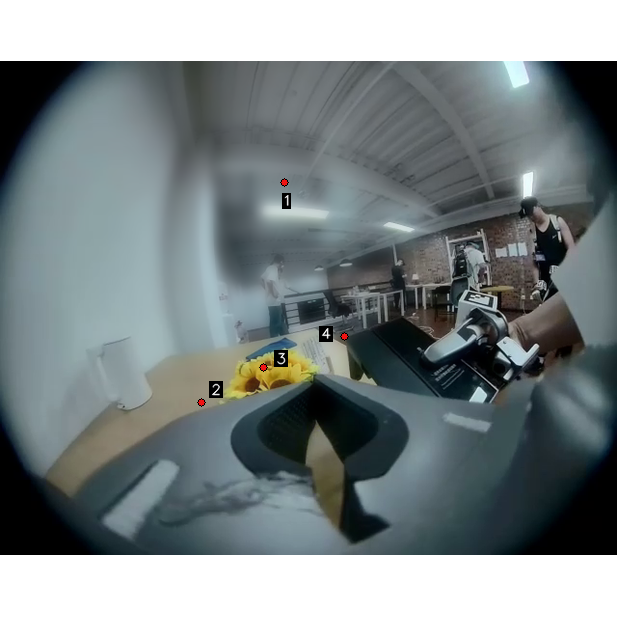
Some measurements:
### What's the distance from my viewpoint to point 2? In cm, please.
32 cm.

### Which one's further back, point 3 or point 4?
Point 4, by depth.

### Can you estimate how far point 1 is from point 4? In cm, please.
I'd say 311 cm.

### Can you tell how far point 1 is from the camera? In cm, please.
209 cm, roughly.

